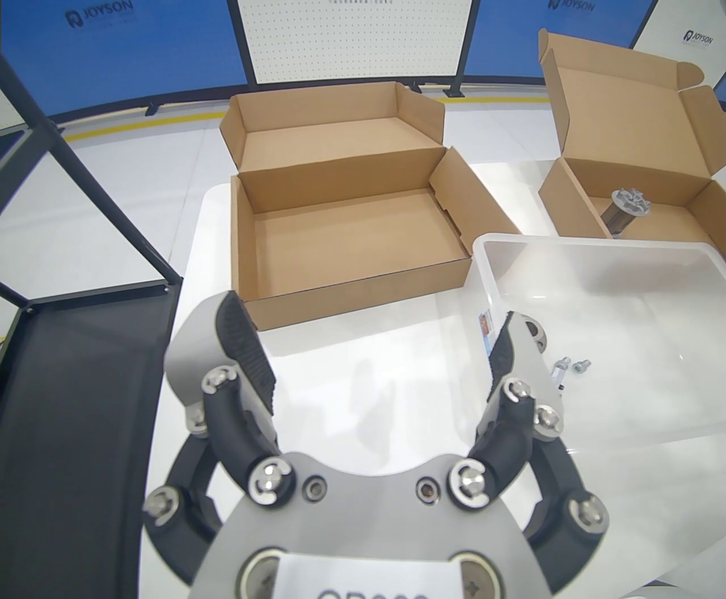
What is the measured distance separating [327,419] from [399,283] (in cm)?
16.2

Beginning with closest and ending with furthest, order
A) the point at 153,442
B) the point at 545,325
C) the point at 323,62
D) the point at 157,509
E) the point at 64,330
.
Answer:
the point at 157,509 → the point at 153,442 → the point at 545,325 → the point at 64,330 → the point at 323,62

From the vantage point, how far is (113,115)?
1716 mm

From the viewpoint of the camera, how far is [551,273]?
0.32 metres

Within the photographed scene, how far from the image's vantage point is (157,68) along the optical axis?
1.48m

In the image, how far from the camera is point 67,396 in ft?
1.18

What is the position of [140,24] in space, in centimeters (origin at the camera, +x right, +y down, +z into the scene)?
(-115.7, -150.0, 128.2)

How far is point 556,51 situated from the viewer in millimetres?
423

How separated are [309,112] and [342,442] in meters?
0.55

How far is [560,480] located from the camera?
0.229 feet

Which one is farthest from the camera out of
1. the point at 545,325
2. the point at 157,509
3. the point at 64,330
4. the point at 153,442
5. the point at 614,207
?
the point at 64,330

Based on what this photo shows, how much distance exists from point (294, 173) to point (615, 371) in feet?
1.56

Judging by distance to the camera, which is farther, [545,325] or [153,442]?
[545,325]

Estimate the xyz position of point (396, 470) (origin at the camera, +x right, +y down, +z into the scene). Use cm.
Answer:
(3.9, 15.8, 25.0)

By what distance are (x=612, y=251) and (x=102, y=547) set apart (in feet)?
2.16

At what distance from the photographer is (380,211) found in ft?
1.41

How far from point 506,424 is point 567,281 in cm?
34.4

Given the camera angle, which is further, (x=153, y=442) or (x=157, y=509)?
(x=153, y=442)

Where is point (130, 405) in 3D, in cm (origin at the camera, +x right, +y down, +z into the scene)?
(-30.6, 14.1, 35.3)

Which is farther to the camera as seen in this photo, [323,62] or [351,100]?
[323,62]

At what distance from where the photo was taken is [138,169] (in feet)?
4.95

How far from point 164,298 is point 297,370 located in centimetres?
32.6

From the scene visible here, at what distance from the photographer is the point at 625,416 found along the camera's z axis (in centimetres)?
27.3
